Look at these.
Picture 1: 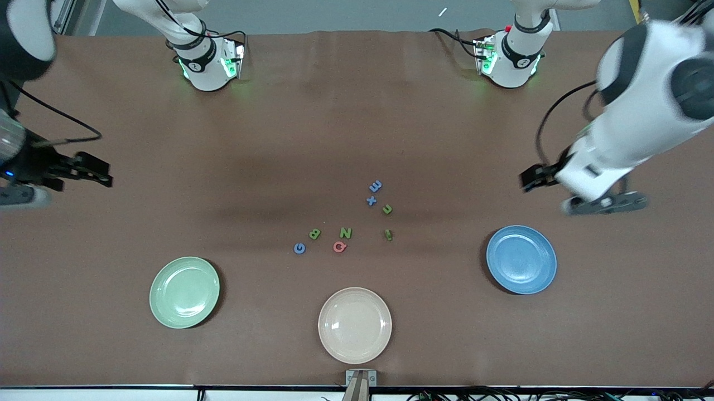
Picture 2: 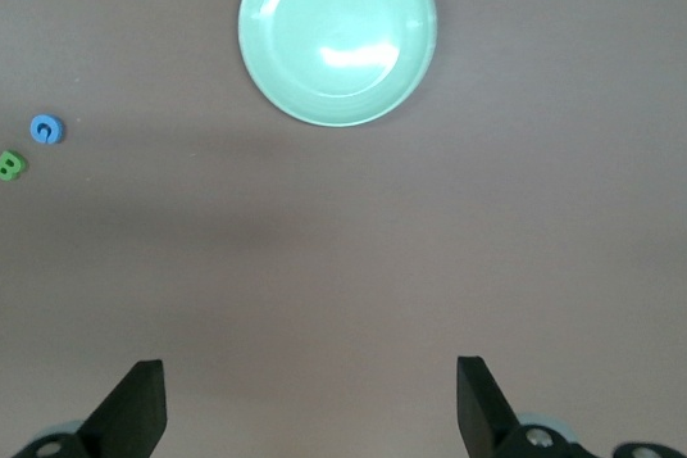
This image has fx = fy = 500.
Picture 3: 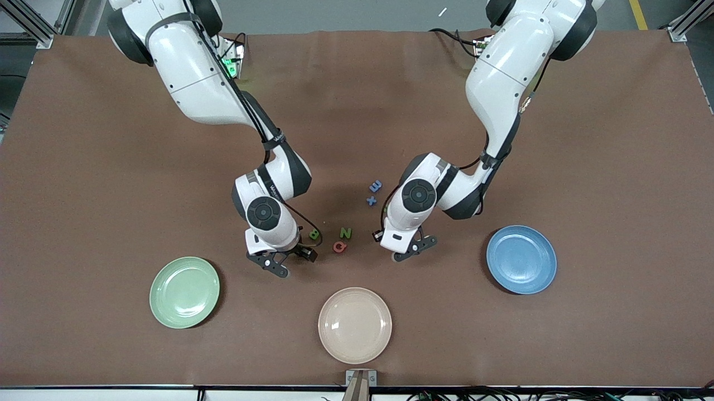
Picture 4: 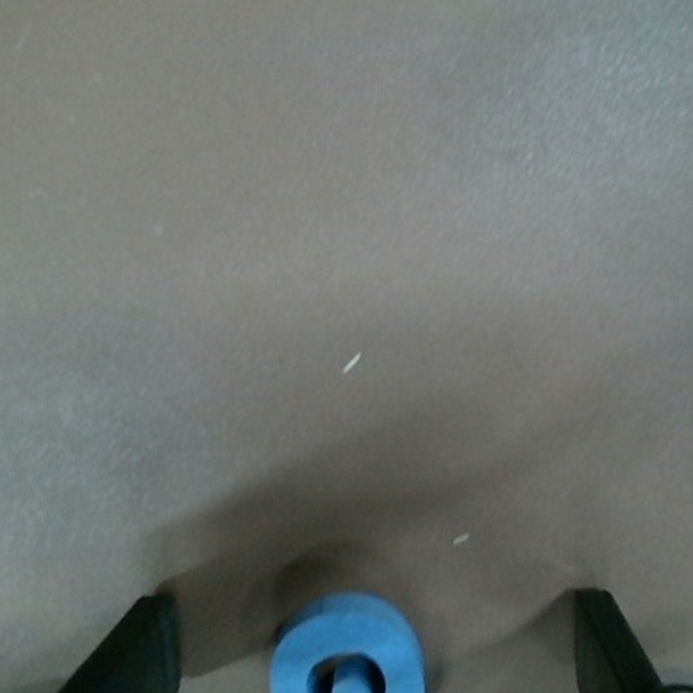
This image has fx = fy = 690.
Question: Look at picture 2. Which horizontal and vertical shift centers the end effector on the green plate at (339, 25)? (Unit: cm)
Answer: You'd go 0.9 cm right and 18.5 cm up.

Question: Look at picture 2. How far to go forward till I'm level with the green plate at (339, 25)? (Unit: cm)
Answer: It's 37.9 cm.

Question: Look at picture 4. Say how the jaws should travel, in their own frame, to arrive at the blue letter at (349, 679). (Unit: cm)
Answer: You'd move 0.4 cm left, 0.3 cm down and 2.5 cm back.

